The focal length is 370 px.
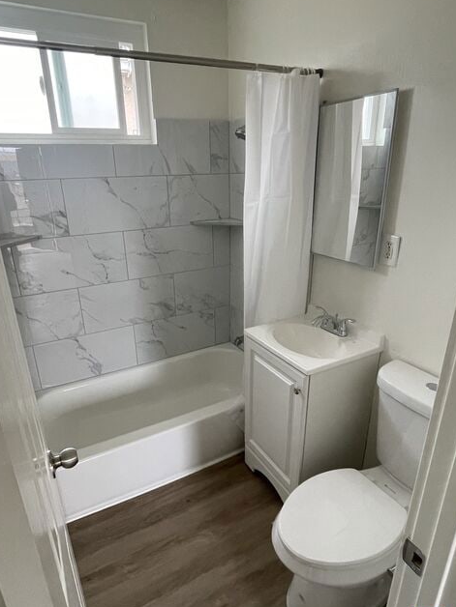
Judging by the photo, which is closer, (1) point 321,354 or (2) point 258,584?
(2) point 258,584

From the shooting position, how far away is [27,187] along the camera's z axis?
2004 mm

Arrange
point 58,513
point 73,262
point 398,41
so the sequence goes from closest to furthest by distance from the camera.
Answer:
point 58,513 → point 398,41 → point 73,262

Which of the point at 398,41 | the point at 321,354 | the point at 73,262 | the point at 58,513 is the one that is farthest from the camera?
the point at 73,262

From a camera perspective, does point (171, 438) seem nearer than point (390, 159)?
No

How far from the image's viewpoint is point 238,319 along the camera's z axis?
2.76 metres

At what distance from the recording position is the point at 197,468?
2081 mm

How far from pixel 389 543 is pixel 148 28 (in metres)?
2.67

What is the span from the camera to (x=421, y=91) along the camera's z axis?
1391mm

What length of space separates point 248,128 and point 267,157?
16 cm

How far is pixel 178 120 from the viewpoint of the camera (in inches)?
90.3

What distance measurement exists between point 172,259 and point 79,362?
91cm

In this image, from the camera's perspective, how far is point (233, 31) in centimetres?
229

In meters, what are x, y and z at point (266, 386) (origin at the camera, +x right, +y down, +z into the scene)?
(0.19, 0.40, 1.78)

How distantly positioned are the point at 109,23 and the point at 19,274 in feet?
4.77

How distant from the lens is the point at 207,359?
2.77 metres

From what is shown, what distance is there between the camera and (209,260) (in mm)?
2623

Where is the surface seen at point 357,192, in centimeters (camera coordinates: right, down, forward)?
(58, -49, 169)

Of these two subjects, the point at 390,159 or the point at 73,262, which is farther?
the point at 73,262

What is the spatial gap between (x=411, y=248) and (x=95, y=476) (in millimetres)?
1768

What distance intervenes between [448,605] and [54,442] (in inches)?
83.9

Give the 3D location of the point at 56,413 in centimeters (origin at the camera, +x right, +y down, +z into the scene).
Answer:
(-105, 67, 223)

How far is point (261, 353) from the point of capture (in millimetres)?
1787
